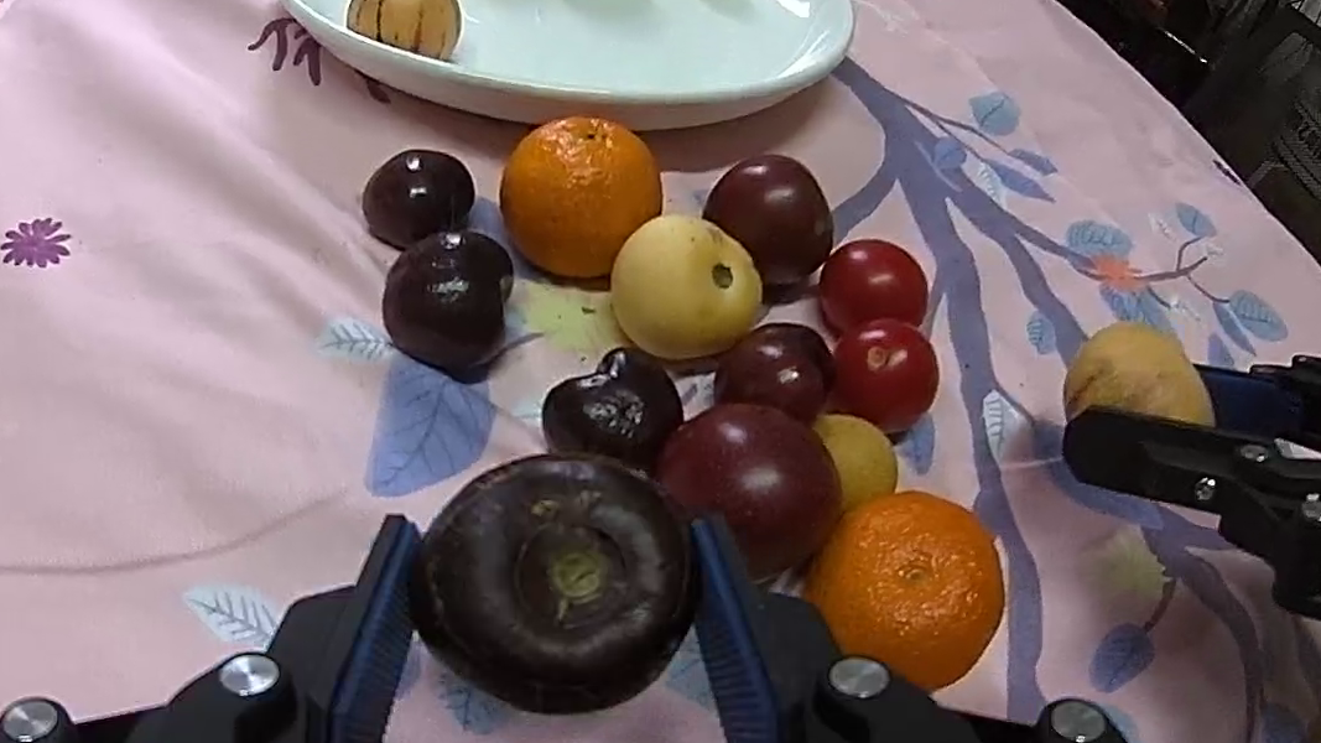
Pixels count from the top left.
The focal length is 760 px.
The arm sets a ruler down so it separates the dark fruit near 554,588 from the orange near 905,582. Which side of the ruler is the orange near 905,582 on in the image, left or right? Answer: Right
If the dark fruit near 554,588 were nudged slightly to the left from the camera's view, would the dark fruit near 554,588 and the orange near 905,582 end up further apart or closer together? Answer: Further apart
